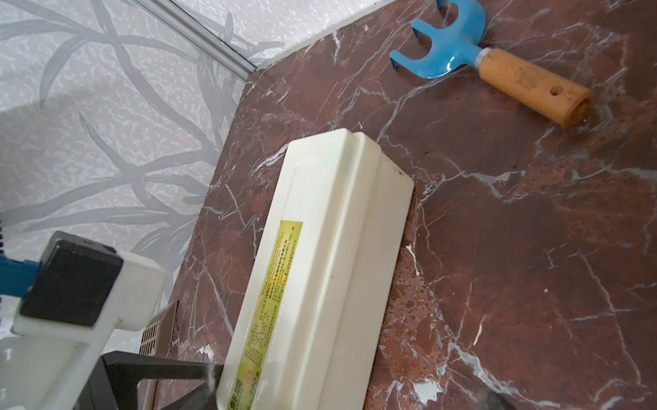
Input: distance camera the point at (199, 119)
I need it in centimetres.
Output: approximately 69 centimeters
Input: Estimate the distance from the camera to the point at (88, 188). I need it in centimetres.
Output: approximately 58 centimeters
Input: Need depth of the point at (508, 178) from the camera. I need it in centimetres.
Output: approximately 22 centimeters
Input: Depth to the point at (538, 222), please. I need it in centimetres.
Output: approximately 19 centimeters
Input: Of the point at (130, 94) and the point at (560, 8), which lies nearer to the camera?
Output: the point at (560, 8)
Input: How far away from the viewer does the point at (429, 105) sit? I need it in centimetres.
Output: approximately 29 centimeters
